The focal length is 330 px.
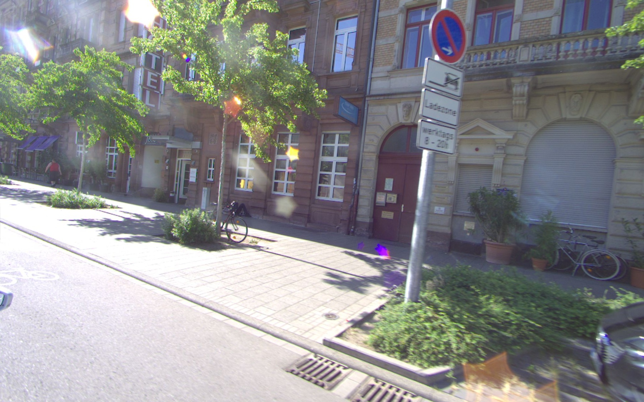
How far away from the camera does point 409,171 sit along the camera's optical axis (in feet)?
37.2

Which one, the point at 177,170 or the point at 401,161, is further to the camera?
the point at 177,170

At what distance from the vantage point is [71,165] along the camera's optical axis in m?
23.3

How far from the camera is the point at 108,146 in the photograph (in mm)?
22477

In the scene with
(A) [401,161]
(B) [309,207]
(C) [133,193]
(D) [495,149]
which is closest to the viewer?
(D) [495,149]

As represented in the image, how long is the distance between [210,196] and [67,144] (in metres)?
15.9

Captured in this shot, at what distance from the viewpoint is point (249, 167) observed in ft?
50.4

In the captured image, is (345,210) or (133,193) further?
(133,193)

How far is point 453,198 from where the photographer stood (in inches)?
405

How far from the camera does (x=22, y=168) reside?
29927mm

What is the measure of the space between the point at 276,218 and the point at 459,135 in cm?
1066

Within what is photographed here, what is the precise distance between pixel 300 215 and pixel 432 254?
5.61 metres

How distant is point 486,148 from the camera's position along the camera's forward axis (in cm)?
981

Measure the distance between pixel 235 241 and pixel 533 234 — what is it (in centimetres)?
789

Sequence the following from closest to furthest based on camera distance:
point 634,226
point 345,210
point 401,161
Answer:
1. point 634,226
2. point 401,161
3. point 345,210

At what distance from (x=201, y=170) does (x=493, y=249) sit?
1362cm

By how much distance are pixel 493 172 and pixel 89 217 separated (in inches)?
498

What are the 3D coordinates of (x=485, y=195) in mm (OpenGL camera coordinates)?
(4362, 375, -8932)

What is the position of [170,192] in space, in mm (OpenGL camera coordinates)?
(-8405, 914, -18134)

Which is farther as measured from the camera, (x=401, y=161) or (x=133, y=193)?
(x=133, y=193)

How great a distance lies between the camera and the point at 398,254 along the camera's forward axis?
29.5 feet

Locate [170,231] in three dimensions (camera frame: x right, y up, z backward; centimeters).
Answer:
(-381, -53, -827)

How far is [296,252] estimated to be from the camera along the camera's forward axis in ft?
26.3
